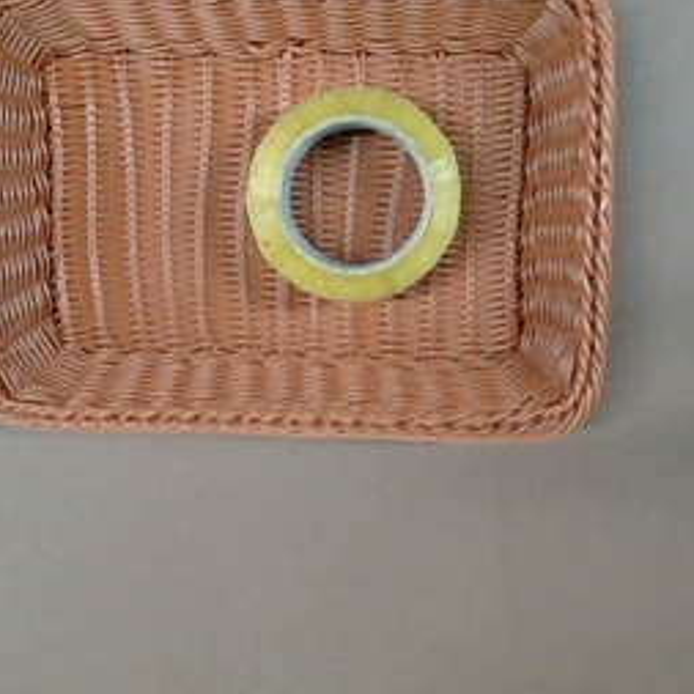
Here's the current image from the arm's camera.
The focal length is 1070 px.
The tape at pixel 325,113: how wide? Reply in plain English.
Close to 11.2 cm.

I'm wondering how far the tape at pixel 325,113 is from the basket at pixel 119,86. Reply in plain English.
About 13.1 cm, straight-line.

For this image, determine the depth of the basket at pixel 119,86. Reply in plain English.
The basket at pixel 119,86 sits about 60.7 cm away.

